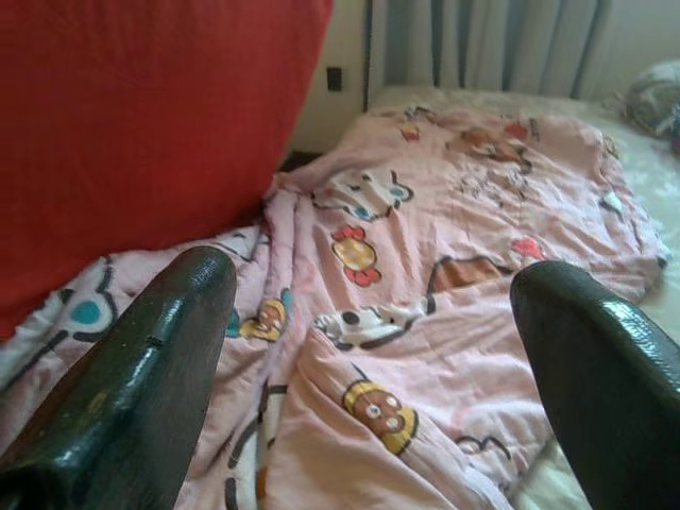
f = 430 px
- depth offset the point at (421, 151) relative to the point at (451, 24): -336 millimetres
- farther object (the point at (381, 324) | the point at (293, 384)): The point at (381, 324)
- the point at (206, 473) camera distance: 397 millimetres
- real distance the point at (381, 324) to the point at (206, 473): 255 millimetres
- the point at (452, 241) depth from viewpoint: 715 millimetres
